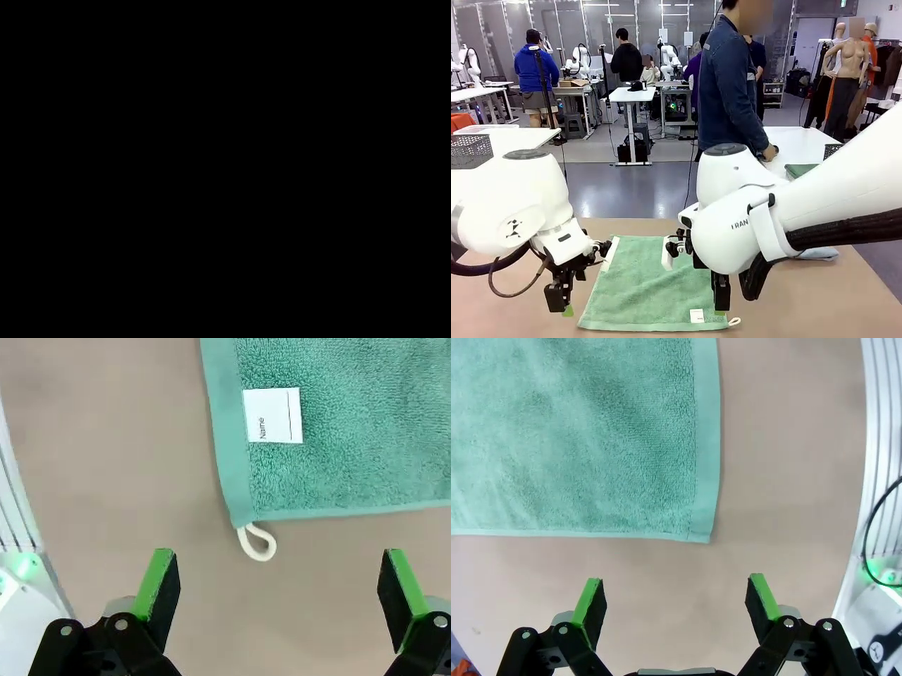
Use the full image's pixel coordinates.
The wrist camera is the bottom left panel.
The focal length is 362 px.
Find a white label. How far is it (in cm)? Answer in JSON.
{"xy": [272, 414], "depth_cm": 19.8}
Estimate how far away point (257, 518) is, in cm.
22.6
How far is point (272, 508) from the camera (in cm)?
22.3
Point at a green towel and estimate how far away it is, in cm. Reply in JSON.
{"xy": [394, 341], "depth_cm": 18.3}
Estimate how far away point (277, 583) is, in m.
0.254
